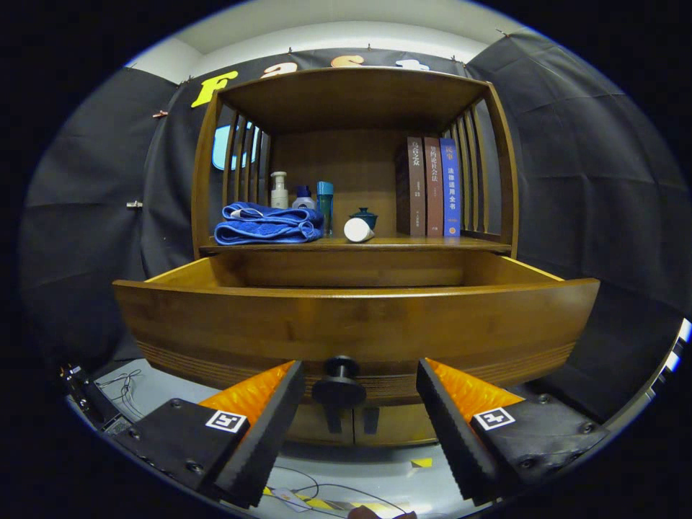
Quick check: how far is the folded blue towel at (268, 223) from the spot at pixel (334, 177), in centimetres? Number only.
35.5
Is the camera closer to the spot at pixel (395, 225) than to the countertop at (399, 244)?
No
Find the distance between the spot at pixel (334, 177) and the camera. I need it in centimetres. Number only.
64.8
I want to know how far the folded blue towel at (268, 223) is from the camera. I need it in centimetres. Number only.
37.2
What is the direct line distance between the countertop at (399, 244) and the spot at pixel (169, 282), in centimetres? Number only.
32.1
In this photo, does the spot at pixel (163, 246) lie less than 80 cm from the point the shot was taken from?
No
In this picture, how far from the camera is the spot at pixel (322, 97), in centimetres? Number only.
40.8
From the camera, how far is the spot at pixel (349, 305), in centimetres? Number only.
15.3
